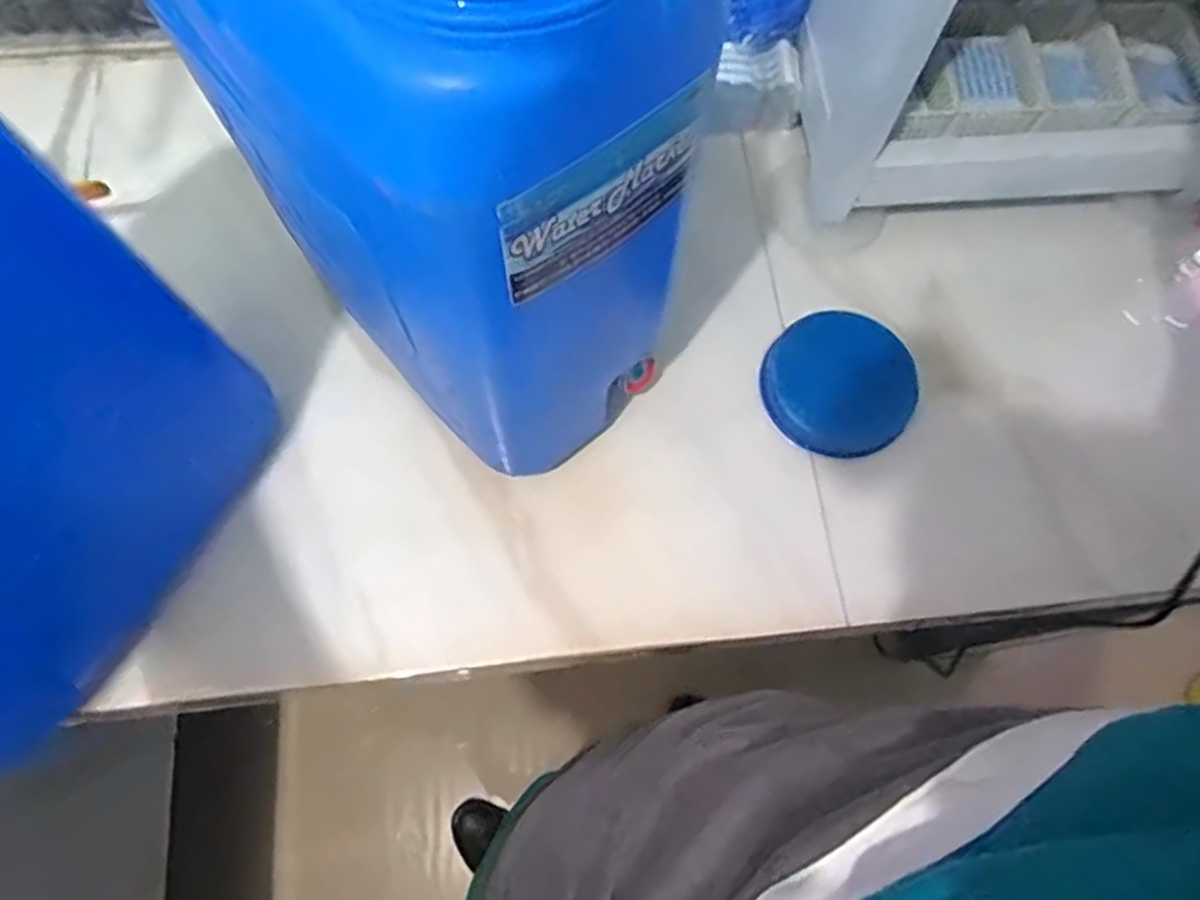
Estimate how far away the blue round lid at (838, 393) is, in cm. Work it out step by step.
Edge pixels: (759, 384), (919, 384)
Physical size ≈ 13.1 cm
Apparent size = 919 - 759 = 160 px
Focal length ≈ 750 px
Depth = focal length · physical size / apparent size = 750 · 13.1 / 160 = 61.4 cm
